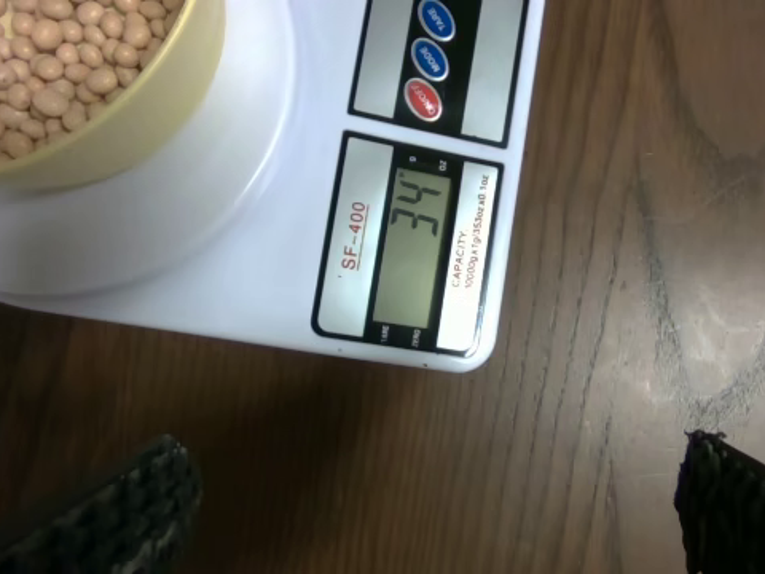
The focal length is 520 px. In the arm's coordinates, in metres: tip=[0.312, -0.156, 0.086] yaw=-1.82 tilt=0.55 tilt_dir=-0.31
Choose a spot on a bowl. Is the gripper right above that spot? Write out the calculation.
Bowl: pixel (149, 112)
Spot straight below the gripper: (427, 402)
Error right in the image ≈ -0.067 m
Error up in the image ≈ 0.076 m
Image right, in the arm's axes = (cos(yaw), sin(yaw)) = (cos(-1.82), sin(-1.82)) = (-0.247, -0.969)
Image up, in the arm's axes = (-sin(yaw), cos(yaw)) = (0.969, -0.247)
Move = error right × image right + error up × image up = -0.067 × (-0.247, -0.969) + 0.076 × (0.969, -0.247) = (0.090, 0.046) m
Goal = tip + move = (0.312, -0.156) + (0.090, 0.046) = (0.402, -0.110) m
Length of the move = √(0.090² + 0.046²) = 0.101 m
Lined up (within 0.02 m)? 0.101 ≥ 0.02, so no
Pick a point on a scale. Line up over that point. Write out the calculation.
Scale: pixel (305, 231)
Spot straight below the gripper: (427, 402)
Error right in the image ≈ -0.041 m
Error up in the image ≈ 0.058 m
Image right, in the arm's axes = (cos(yaw), sin(yaw)) = (cos(-1.82), sin(-1.82)) = (-0.247, -0.969)
Image up, in the arm's axes = (-sin(yaw), cos(yaw)) = (0.969, -0.247)
Move = error right × image right + error up × image up = -0.041 × (-0.247, -0.969) + 0.058 × (0.969, -0.247) = (0.066, 0.025) m
Goal = tip + move = (0.312, -0.156) + (0.066, 0.025) = (0.378, -0.131) m
Length of the move = √(0.066² + 0.025²) = 0.071 m
Lined up before moving (within 0.02 m)? 0.071 ≥ 0.02, so no
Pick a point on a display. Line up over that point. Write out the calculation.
Display: pixel (415, 233)
Spot straight below the gripper: (427, 402)
Error right in the image ≈ -0.006 m
Error up in the image ≈ 0.058 m
Image right, in the arm's axes = (cos(yaw), sin(yaw)) = (cos(-1.82), sin(-1.82)) = (-0.247, -0.969)
Image up, in the arm's axes = (-sin(yaw), cos(yaw)) = (0.969, -0.247)
Move = error right × image right + error up × image up = -0.006 × (-0.247, -0.969) + 0.058 × (0.969, -0.247) = (0.058, -0.009) m
Goal = tip + move = (0.312, -0.156) + (0.058, -0.009) = (0.370, -0.165) m
Length of the move = √(0.058² + (-0.009)²) = 0.059 m
Lined up before moving (within 0.02 m)? 0.059 ≥ 0.02, so no
